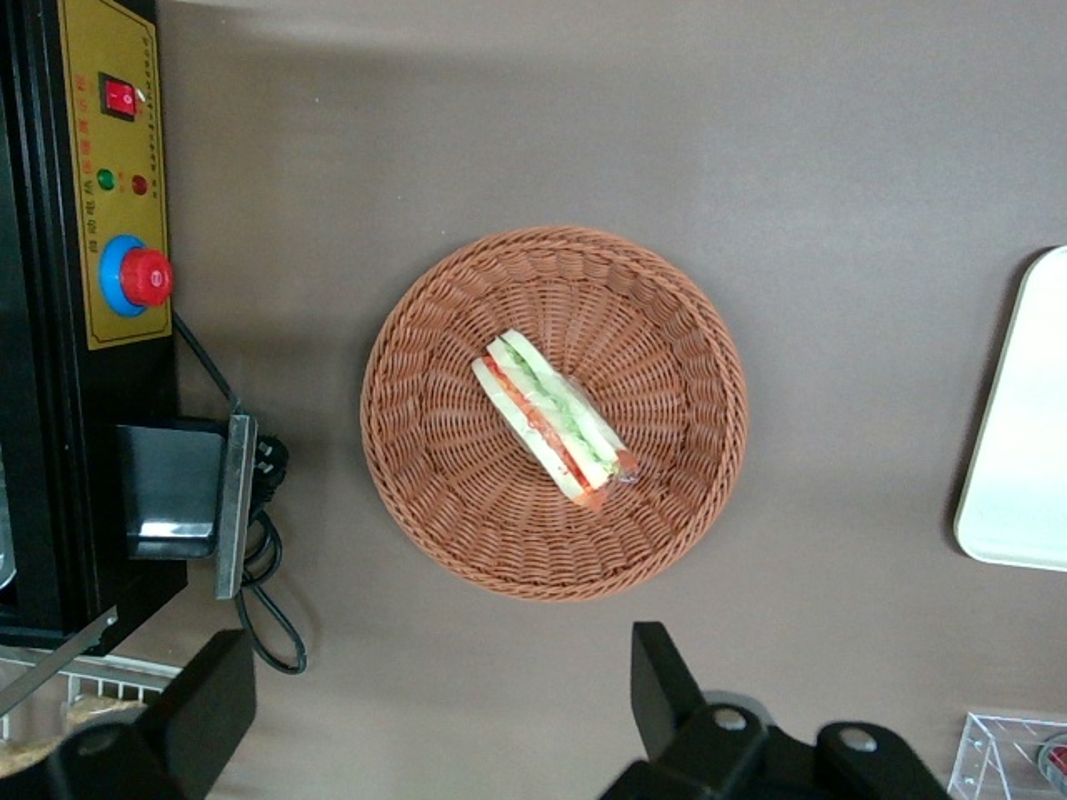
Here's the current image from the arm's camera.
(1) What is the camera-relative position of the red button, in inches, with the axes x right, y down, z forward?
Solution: (-11.0, -3.7, 18.0)
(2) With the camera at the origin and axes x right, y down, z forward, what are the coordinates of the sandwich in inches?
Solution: (0.5, 0.3, 17.6)
